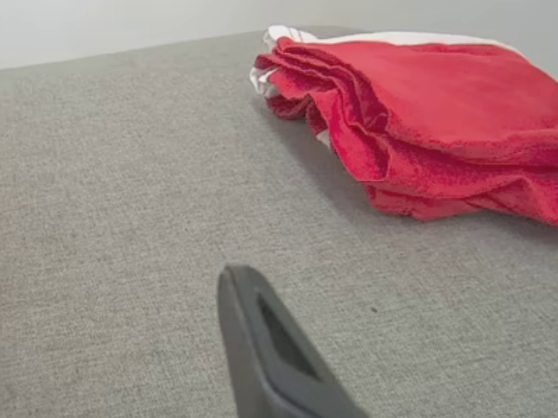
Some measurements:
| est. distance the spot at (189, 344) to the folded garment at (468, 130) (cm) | 14.4 |
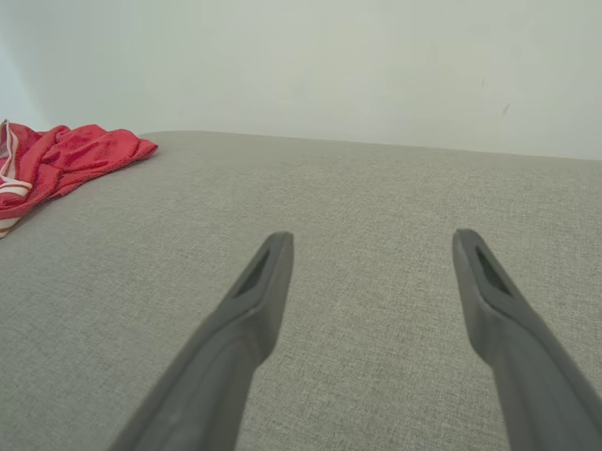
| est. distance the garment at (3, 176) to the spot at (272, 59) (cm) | 39.8 |
